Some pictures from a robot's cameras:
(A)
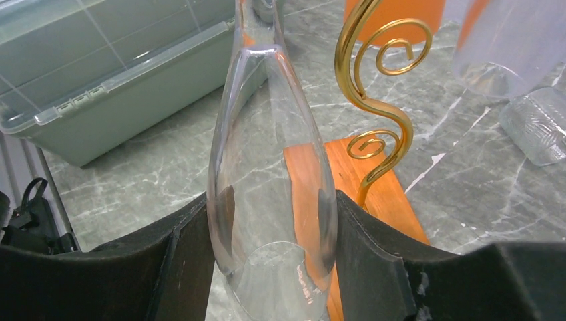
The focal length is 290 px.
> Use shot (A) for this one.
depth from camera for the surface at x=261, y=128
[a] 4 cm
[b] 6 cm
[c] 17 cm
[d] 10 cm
[d]
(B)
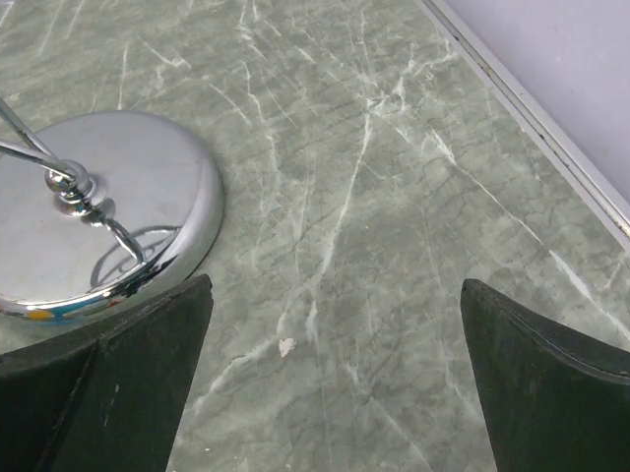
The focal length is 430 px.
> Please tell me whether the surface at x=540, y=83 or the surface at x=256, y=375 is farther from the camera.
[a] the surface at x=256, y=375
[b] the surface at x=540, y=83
[b]
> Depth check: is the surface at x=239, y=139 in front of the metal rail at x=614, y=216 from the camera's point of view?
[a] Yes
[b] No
[b]
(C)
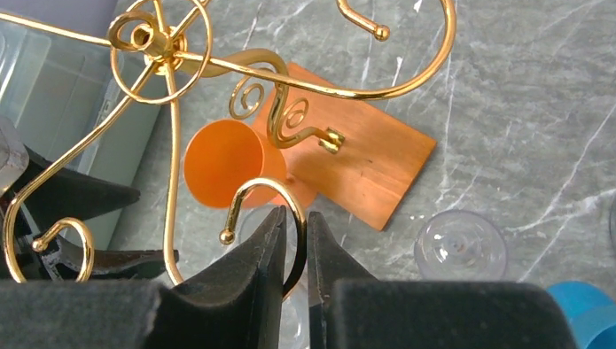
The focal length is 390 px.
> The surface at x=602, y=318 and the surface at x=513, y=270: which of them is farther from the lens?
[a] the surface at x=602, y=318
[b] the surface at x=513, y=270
[b]
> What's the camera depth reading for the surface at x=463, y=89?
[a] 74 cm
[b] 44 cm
[b]
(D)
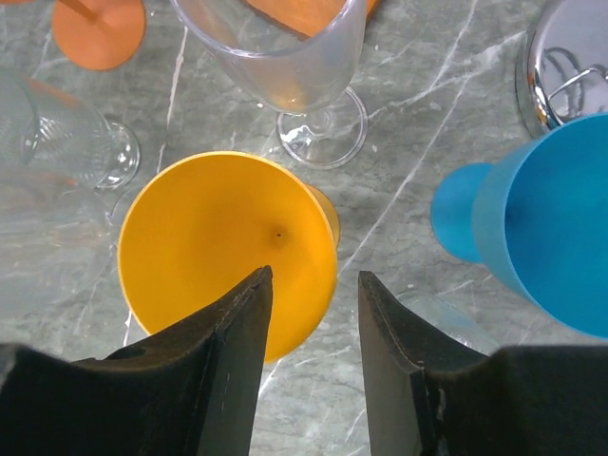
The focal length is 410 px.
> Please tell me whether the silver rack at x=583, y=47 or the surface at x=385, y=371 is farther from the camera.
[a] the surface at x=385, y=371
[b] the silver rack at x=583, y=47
[b]
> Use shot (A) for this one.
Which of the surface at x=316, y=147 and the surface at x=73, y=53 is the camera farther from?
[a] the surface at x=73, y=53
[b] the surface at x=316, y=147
[a]
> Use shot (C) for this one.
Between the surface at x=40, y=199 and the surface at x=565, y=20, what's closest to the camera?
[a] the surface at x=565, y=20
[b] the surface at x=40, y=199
[b]
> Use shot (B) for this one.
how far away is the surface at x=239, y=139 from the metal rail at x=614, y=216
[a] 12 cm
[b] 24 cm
[b]
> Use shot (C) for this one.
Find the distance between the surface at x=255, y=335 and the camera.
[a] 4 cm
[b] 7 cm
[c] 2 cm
[b]
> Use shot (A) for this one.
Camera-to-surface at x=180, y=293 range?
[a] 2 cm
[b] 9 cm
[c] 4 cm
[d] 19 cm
[b]
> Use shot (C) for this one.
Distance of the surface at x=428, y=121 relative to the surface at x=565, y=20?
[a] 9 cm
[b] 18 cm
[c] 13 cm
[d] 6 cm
[b]
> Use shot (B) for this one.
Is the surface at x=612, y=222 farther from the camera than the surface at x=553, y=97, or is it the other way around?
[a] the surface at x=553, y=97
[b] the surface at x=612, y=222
[a]
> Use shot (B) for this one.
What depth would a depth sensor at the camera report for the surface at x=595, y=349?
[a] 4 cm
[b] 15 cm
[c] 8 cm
[c]
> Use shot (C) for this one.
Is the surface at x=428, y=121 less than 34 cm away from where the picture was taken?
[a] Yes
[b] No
[b]
